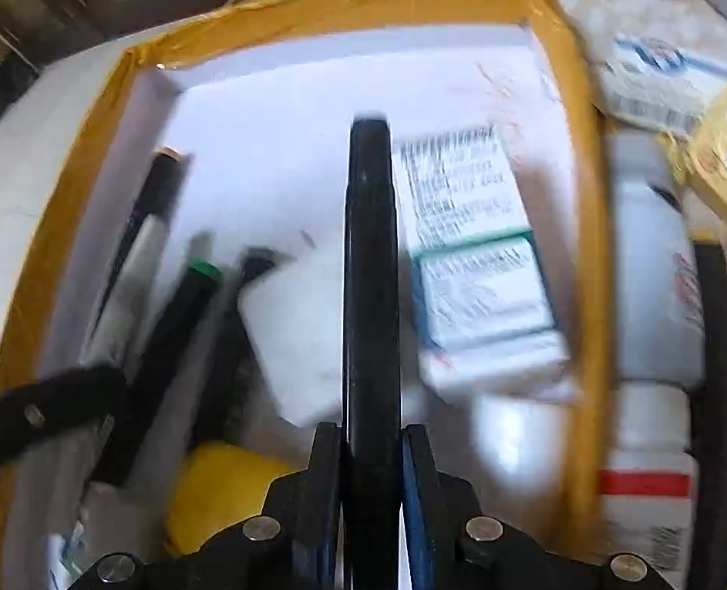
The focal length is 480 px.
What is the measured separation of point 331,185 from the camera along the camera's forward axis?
18.7 centimetres

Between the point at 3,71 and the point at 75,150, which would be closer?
the point at 75,150

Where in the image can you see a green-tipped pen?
[176,348]

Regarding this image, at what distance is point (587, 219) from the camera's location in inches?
4.50

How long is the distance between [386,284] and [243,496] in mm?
73

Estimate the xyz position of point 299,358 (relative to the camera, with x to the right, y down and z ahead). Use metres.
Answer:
(-0.019, 0.019, 0.141)

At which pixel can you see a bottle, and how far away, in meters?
(654, 316), 0.105 meters

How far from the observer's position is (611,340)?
107 mm

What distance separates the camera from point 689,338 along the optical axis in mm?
103

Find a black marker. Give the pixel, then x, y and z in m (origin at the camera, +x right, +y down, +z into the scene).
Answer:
[369,316], at (0.002, 0.005, 0.120)

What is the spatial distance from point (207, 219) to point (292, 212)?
43 mm

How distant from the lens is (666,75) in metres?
0.134

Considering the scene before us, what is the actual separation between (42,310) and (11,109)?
2.480 metres

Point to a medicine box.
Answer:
[477, 269]

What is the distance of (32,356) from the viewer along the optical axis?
0.184 metres

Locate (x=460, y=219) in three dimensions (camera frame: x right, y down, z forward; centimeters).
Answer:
(2.6, -2.1, 12.7)

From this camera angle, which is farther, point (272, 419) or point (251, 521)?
point (272, 419)

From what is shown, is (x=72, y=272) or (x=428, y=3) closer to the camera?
(x=428, y=3)

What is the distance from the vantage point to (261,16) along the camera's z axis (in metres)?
0.204

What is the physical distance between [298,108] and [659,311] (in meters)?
0.176

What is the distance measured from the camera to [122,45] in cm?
146.1
